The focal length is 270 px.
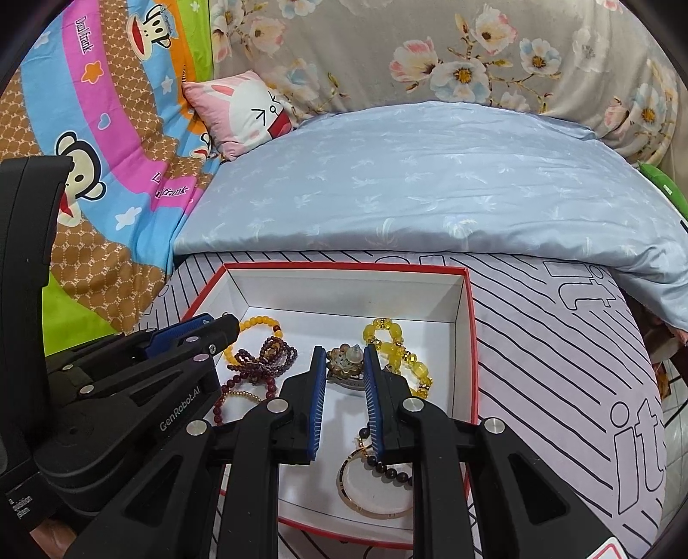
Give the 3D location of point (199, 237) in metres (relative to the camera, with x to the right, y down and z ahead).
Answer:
(-0.238, -0.085, 0.383)

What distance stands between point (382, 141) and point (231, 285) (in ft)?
1.666

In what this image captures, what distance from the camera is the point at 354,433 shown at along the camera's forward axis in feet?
0.579

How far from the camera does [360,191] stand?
37.7 centimetres

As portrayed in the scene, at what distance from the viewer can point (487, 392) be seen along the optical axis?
0.175 metres

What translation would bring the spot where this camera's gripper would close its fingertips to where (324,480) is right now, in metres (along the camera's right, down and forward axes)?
(-0.016, 0.098, 0.024)

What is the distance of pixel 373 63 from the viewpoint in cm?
69.4

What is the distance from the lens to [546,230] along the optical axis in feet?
0.811

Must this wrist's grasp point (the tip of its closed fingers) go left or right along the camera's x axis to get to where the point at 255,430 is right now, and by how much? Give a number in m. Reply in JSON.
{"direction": "left", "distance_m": 0.027}

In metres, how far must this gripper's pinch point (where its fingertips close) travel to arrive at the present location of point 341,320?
0.127

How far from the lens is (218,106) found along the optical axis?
2.101 feet

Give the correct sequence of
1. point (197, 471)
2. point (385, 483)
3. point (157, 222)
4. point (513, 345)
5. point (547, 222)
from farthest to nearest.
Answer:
1. point (157, 222)
2. point (547, 222)
3. point (513, 345)
4. point (385, 483)
5. point (197, 471)

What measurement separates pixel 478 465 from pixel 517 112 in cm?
111.6

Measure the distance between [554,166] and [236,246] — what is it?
63.1 centimetres

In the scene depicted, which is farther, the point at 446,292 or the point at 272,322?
the point at 272,322

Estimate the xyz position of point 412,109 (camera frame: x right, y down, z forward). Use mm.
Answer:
(235, -628, 760)

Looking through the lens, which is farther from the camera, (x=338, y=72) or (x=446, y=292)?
(x=338, y=72)

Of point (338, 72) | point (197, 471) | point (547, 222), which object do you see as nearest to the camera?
point (197, 471)

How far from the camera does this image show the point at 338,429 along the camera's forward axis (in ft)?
0.594

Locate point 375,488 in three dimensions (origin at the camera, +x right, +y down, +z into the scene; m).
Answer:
(0.020, 0.135, 0.143)

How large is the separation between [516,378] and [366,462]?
0.134 metres

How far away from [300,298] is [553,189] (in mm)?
427

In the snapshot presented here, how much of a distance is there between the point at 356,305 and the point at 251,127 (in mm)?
808

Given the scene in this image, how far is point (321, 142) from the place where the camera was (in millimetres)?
637

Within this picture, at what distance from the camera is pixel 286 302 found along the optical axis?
10.56 inches

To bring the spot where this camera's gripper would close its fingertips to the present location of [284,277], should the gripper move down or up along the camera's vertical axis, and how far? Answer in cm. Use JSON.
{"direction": "up", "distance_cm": 4.7}

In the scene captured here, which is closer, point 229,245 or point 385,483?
point 385,483
